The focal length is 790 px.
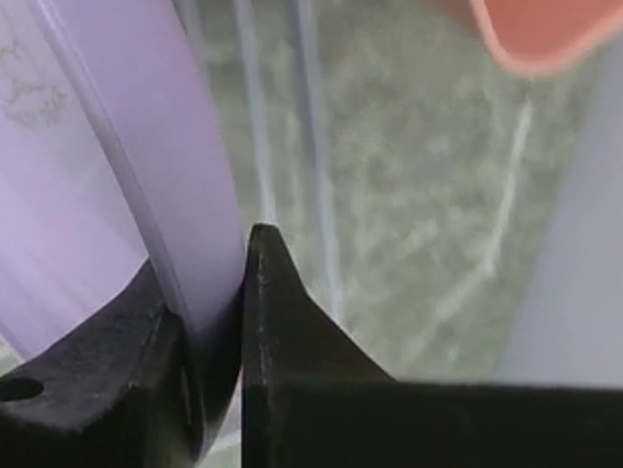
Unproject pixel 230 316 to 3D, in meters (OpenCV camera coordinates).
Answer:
(-0.010, 0.010, 0.097)

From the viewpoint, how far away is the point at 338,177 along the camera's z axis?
369mm

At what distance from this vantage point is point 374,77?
351 mm

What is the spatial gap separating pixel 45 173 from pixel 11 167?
0.45 inches

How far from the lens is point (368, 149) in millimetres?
369

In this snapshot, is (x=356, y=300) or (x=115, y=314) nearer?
(x=115, y=314)

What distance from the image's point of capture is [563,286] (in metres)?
0.48

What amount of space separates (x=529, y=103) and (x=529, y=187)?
0.05 metres

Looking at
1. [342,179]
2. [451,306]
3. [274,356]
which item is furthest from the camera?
[451,306]

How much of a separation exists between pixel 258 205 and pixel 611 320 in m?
0.22

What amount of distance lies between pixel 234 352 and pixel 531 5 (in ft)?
0.84

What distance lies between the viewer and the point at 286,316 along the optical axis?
3.84 inches

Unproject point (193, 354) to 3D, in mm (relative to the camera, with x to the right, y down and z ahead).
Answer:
(-15, 15, 98)

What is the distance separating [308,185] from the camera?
0.36 metres

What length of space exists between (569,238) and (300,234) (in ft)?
0.59

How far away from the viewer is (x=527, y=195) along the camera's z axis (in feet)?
1.42

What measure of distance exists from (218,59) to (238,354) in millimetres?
244

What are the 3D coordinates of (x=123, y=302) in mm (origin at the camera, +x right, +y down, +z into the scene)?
(-24, 9, 101)

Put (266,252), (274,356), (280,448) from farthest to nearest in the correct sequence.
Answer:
(266,252) > (274,356) > (280,448)

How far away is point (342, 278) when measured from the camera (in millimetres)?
401

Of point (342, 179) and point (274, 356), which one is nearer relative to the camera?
point (274, 356)

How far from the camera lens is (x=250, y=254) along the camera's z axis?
122mm

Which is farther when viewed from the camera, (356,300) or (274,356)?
(356,300)
